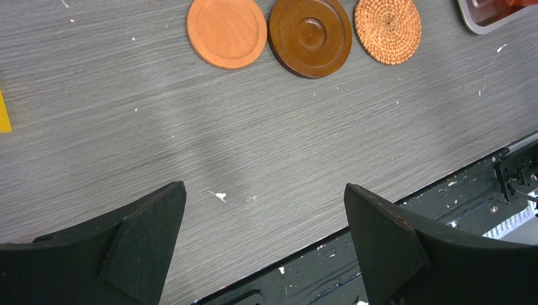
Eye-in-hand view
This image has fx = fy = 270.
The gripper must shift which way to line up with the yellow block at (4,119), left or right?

Left.

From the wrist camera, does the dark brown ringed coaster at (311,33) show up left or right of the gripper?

Right.

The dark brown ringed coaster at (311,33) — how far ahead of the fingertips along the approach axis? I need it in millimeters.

Around 244 mm.

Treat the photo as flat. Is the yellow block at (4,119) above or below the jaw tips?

Above.

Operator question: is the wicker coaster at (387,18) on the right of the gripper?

Yep.

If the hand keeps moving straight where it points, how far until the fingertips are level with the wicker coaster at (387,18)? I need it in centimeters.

Around 29.3 cm.

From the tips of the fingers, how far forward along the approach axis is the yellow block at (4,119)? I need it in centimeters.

Around 9.9 cm.

